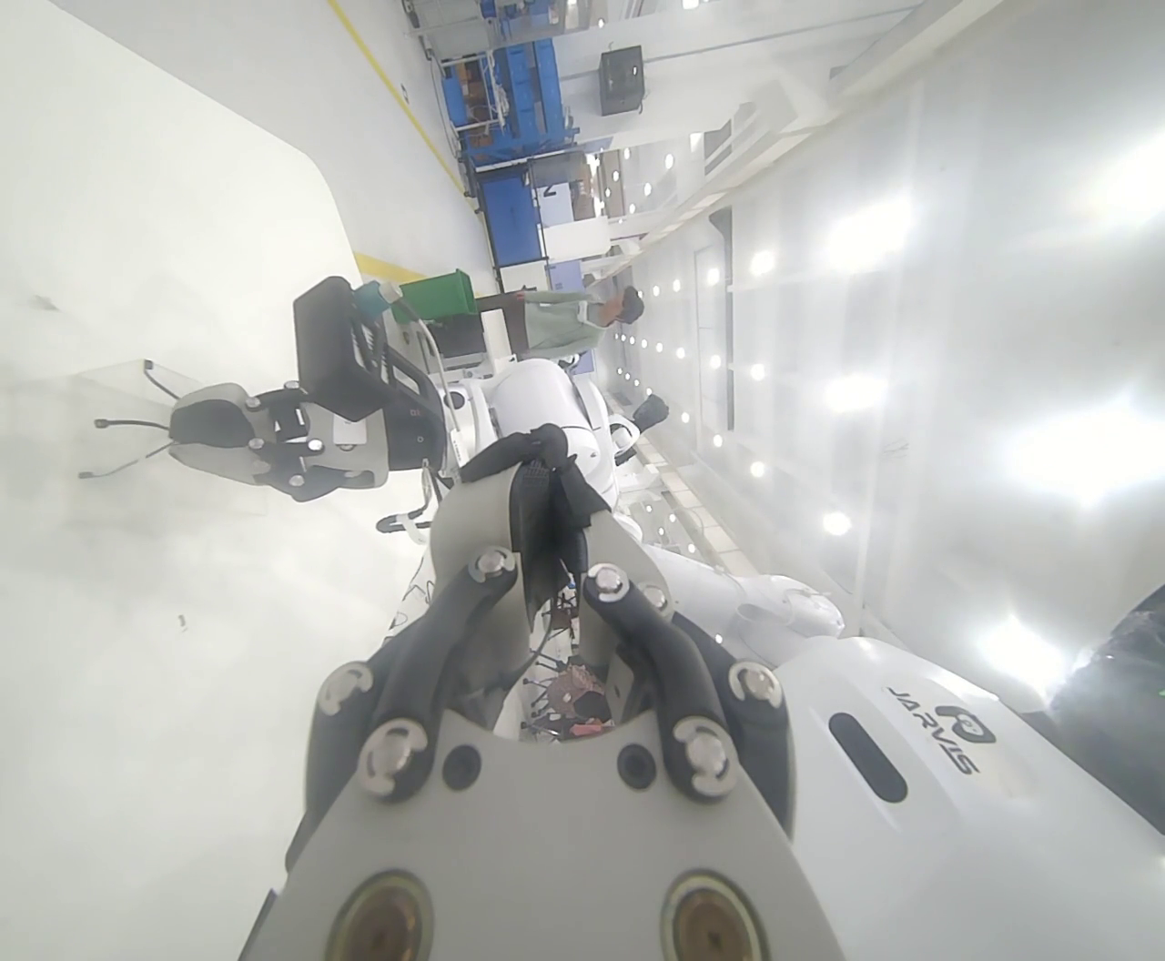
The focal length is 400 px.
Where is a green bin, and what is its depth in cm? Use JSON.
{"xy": [447, 295], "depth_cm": 235.3}
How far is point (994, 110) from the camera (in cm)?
325.2
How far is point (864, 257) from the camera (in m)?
4.337
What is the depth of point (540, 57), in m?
4.749
